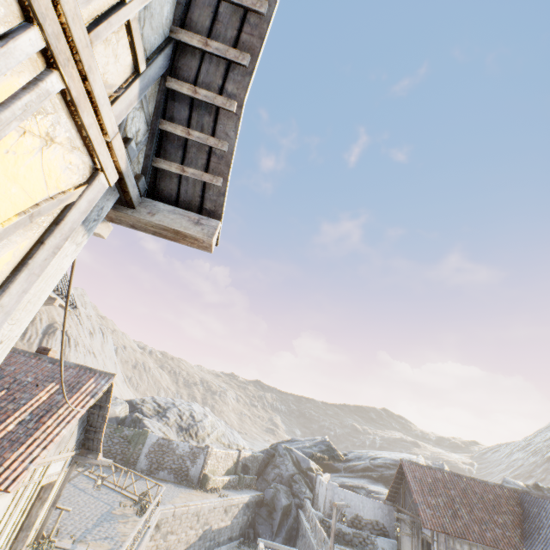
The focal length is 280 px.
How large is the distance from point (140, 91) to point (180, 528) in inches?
971

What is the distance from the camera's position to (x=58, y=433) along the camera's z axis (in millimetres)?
7957

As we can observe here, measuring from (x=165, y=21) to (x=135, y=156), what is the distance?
116 cm

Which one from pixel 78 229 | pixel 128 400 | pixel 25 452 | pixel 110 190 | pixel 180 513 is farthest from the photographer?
pixel 128 400

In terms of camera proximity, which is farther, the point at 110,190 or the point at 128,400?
the point at 128,400

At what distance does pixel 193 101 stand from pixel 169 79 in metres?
0.26

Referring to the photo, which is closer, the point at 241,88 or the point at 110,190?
the point at 110,190

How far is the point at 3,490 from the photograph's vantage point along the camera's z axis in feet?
21.0

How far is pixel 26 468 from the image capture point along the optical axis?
6895mm

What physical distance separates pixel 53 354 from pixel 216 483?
71.3 ft

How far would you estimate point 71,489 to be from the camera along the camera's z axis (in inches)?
645

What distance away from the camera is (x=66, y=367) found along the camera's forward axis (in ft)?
33.5

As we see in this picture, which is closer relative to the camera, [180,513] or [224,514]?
[180,513]

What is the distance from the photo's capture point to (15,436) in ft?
24.6

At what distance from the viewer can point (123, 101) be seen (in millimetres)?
2016

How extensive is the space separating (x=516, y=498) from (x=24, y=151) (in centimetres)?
2859

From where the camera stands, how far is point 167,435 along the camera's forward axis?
28.7 m

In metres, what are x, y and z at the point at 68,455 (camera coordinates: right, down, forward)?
(-7.88, 6.90, 10.48)

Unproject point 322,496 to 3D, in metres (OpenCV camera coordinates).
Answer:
(4.04, 18.75, 23.30)

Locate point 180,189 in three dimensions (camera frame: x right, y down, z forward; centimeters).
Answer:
(-97, -87, 280)

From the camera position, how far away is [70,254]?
209 cm

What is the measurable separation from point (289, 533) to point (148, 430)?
51.5 ft

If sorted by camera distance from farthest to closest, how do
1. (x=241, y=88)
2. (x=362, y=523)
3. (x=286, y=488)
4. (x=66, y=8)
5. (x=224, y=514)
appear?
(x=286, y=488) > (x=224, y=514) > (x=362, y=523) > (x=241, y=88) > (x=66, y=8)
